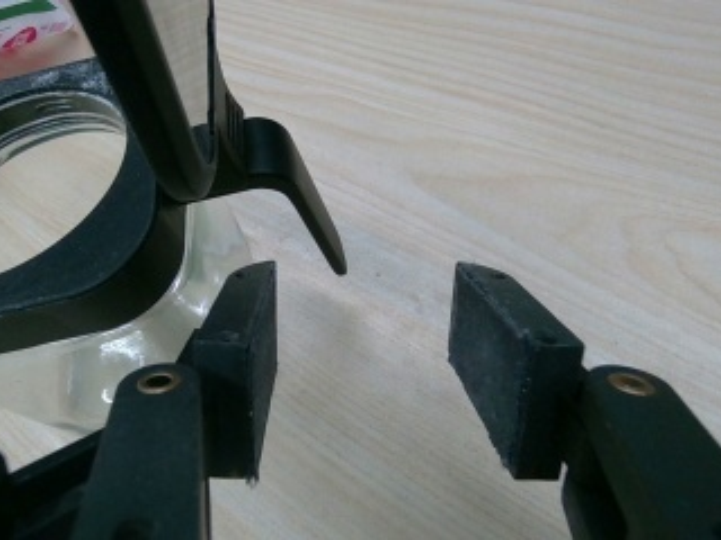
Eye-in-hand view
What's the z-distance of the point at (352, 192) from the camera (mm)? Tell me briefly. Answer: Approximately 196mm.
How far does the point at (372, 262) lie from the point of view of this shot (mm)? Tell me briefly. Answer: 178mm.
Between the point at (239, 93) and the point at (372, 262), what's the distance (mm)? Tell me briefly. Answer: Roughly 119mm.
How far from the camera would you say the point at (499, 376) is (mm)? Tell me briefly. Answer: Estimated at 84mm.
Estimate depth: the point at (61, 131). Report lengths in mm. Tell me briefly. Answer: That's 127mm.
